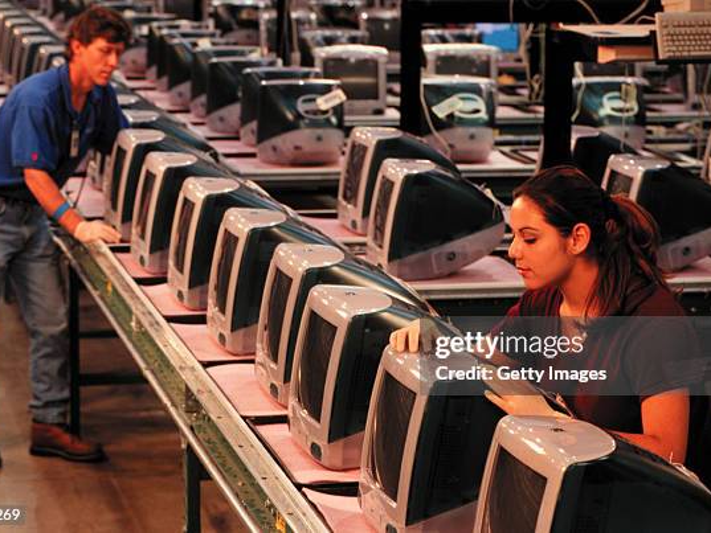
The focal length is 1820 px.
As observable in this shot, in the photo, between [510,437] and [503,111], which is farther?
[503,111]

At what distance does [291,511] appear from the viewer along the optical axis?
3.34 metres

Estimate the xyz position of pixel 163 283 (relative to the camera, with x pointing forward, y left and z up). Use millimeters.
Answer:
(5337, 563, -51)

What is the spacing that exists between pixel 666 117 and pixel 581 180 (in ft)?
21.3

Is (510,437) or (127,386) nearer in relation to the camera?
(510,437)

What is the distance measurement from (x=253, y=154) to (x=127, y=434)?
1707mm

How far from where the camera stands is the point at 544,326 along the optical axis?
3480 millimetres

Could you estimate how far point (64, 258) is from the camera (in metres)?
6.30

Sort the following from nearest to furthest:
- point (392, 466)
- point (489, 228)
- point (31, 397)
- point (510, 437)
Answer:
point (510, 437) → point (392, 466) → point (489, 228) → point (31, 397)

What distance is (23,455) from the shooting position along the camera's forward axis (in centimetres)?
613

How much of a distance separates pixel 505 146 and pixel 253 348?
437 cm

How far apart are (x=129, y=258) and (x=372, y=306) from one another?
84.5 inches

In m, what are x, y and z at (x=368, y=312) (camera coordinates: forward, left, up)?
(3.61, -0.03, -0.09)

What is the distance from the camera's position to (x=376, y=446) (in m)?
3.30

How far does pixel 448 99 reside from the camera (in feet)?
24.6

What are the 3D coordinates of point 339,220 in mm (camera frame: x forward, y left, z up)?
(6230, 54, 159)

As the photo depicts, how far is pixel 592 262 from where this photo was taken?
3.28 m

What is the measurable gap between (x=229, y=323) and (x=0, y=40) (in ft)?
21.3

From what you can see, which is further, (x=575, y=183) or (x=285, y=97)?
(x=285, y=97)

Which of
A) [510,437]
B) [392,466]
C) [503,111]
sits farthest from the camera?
[503,111]

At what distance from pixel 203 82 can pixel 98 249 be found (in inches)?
116

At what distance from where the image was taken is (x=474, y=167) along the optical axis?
291 inches

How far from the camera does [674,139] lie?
9305 millimetres
